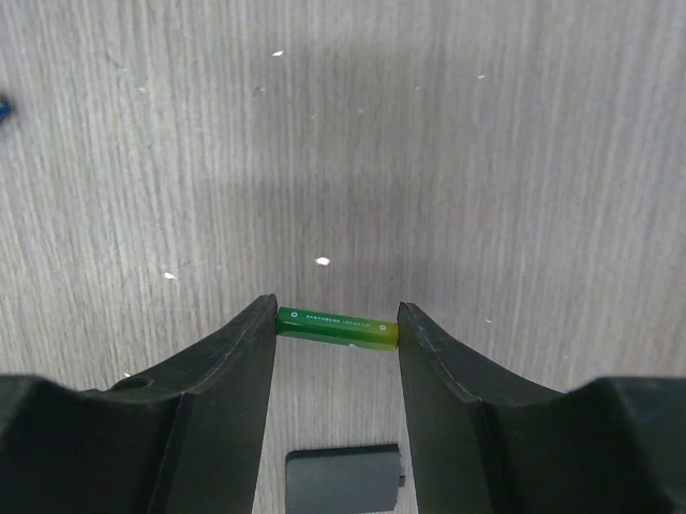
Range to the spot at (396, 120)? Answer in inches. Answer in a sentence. It's roughly 6.4 inches from the lens.
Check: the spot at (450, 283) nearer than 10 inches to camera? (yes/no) Yes
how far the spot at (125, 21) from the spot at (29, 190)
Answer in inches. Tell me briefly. Estimated: 2.7 inches.
